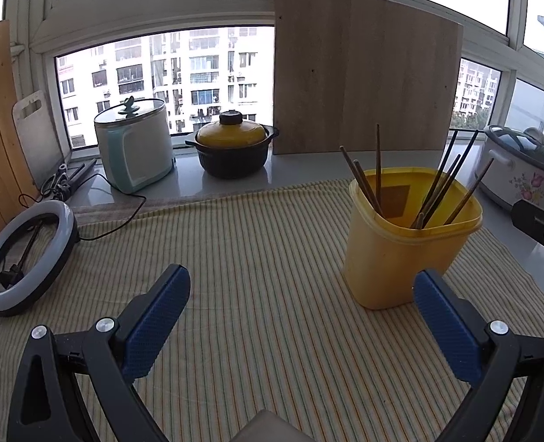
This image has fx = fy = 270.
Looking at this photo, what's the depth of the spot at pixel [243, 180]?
roughly 552 millimeters
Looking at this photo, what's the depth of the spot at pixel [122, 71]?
roughly 543 millimeters
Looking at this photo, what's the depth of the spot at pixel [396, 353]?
roughly 257 millimeters
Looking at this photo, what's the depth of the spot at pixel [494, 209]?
roughly 467 millimeters
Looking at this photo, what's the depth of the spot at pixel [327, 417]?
roughly 210 millimeters
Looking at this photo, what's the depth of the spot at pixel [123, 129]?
roughly 420 millimeters
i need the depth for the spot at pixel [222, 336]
roughly 284 millimeters
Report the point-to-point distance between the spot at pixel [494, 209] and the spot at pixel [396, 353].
roughly 454 millimeters
